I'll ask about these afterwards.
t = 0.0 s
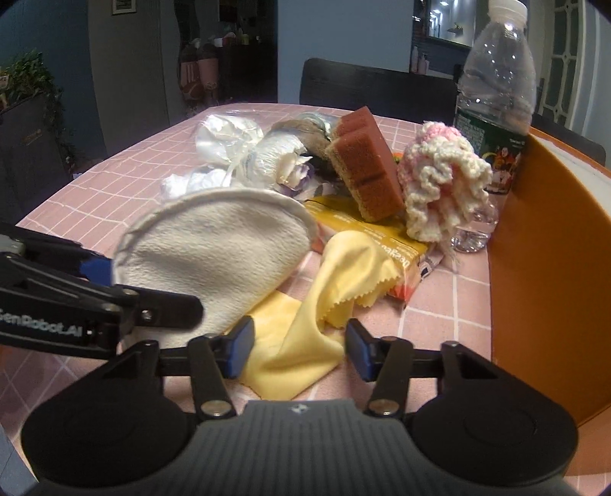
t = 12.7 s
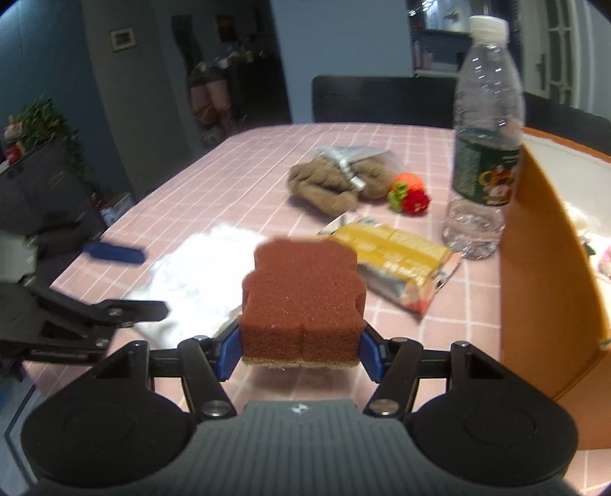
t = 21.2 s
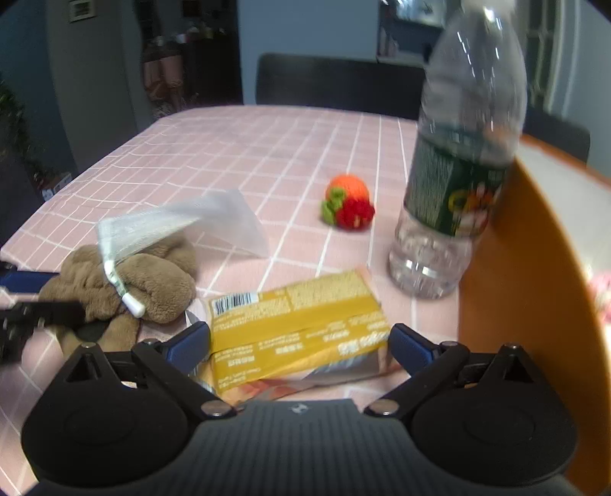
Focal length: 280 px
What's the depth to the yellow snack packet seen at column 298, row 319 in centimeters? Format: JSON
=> {"estimate_cm": 16.0}
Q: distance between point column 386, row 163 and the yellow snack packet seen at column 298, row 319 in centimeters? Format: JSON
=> {"estimate_cm": 29.4}
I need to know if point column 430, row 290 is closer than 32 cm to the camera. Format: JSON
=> {"estimate": true}
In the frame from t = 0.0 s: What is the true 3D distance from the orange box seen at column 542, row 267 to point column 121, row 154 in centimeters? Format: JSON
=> {"estimate_cm": 58.5}
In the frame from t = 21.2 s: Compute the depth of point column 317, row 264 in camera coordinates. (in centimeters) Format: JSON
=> {"estimate_cm": 23.0}
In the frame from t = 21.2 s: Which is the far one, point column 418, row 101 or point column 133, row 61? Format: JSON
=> {"estimate": "point column 133, row 61"}
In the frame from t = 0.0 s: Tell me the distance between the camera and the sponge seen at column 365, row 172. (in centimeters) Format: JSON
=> {"estimate_cm": 18.7}
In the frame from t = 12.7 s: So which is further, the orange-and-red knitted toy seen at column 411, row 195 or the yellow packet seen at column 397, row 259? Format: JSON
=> {"estimate": "orange-and-red knitted toy"}
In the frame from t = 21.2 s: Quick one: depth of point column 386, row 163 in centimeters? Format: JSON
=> {"estimate_cm": 37.0}
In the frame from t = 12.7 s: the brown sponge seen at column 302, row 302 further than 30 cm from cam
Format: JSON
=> {"estimate": false}
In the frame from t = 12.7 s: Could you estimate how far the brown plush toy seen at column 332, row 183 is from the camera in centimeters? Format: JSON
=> {"estimate_cm": 32.9}
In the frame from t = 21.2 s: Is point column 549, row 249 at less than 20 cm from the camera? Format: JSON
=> {"estimate": true}
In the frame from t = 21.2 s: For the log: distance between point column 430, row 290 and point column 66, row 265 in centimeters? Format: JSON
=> {"estimate_cm": 26.6}
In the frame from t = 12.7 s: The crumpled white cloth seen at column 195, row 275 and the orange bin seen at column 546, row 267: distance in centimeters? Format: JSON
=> {"estimate_cm": 25.9}
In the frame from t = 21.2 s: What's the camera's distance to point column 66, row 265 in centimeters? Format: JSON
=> {"estimate_cm": 15.3}
